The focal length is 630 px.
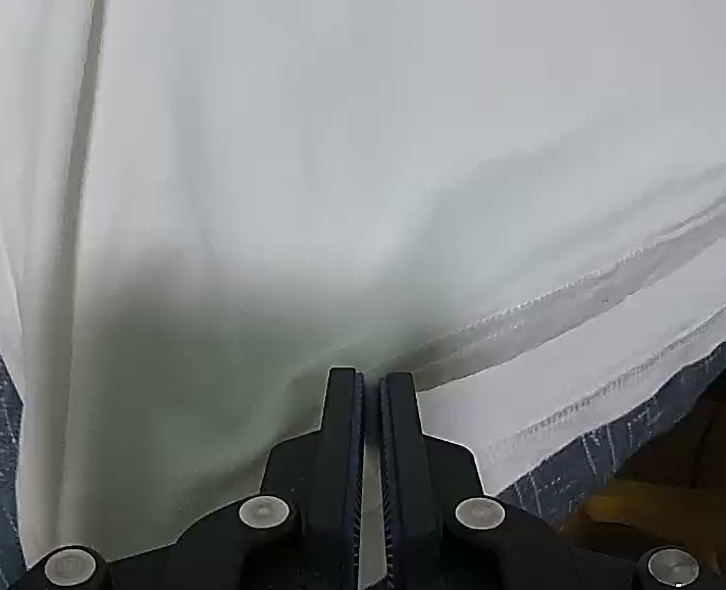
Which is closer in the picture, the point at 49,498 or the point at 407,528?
the point at 407,528

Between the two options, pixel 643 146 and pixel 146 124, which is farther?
pixel 643 146

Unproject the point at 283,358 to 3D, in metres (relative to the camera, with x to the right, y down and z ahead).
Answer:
(-0.020, 0.017, 0.159)

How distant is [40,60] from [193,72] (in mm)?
44

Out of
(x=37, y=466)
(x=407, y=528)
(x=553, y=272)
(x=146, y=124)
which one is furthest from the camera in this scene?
(x=553, y=272)

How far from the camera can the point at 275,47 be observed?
169mm

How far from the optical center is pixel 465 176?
17.9 centimetres

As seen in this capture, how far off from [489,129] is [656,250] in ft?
0.240

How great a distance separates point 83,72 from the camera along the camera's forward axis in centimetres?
14.7

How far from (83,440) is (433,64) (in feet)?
0.481

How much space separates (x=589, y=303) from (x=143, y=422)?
134mm

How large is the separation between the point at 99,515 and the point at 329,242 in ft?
0.304

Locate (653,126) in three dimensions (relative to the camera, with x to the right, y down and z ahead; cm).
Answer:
(10.8, -6.0, 20.8)

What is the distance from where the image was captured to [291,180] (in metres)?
0.165

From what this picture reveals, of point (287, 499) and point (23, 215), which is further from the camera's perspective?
point (23, 215)

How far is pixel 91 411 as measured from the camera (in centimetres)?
14.0

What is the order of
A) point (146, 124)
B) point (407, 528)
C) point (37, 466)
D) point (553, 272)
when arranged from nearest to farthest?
point (407, 528) < point (37, 466) < point (146, 124) < point (553, 272)

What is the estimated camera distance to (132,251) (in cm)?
14.9

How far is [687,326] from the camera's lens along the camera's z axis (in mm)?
202

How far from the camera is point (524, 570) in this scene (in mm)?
68

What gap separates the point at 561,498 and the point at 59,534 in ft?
0.463

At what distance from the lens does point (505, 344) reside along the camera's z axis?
6.90 inches

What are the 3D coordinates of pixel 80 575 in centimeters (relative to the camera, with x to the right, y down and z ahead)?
(-3.5, 3.6, 6.7)
